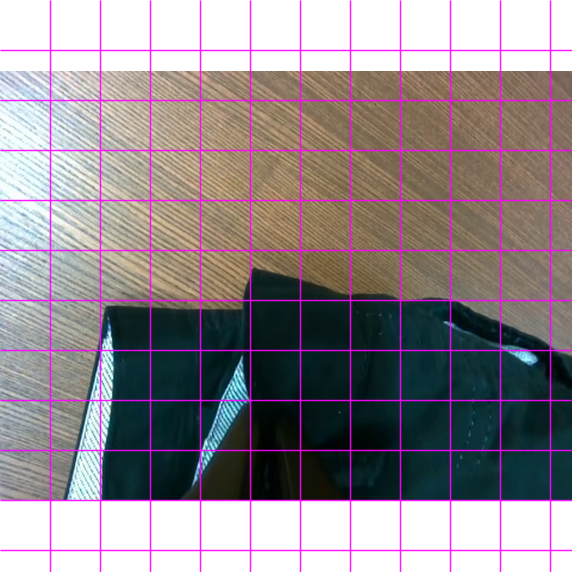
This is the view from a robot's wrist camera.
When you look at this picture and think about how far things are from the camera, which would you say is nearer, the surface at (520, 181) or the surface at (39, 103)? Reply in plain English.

Looking at the surface at (520, 181) and the surface at (39, 103), what sits nearer the lens is the surface at (39, 103).

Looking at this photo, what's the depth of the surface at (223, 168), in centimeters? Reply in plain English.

The surface at (223, 168) is at a depth of 20.4 cm.

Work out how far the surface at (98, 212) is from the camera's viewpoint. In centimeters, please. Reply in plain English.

From the lens, the surface at (98, 212) is about 18.3 cm away.

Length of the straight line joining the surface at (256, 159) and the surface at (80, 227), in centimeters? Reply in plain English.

Between the surface at (256, 159) and the surface at (80, 227), the distance is 9.6 cm.

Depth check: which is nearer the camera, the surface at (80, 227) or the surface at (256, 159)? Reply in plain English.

Between the surface at (80, 227) and the surface at (256, 159), the one that comes first in depth is the surface at (80, 227).

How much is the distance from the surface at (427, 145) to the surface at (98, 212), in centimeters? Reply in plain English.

Measured point to point, the surface at (427, 145) and the surface at (98, 212) are 20.0 cm apart.

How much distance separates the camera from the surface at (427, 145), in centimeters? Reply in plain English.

The surface at (427, 145) is at a depth of 25.0 cm.

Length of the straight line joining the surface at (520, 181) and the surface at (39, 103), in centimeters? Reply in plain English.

The surface at (520, 181) and the surface at (39, 103) are 29.9 cm apart.

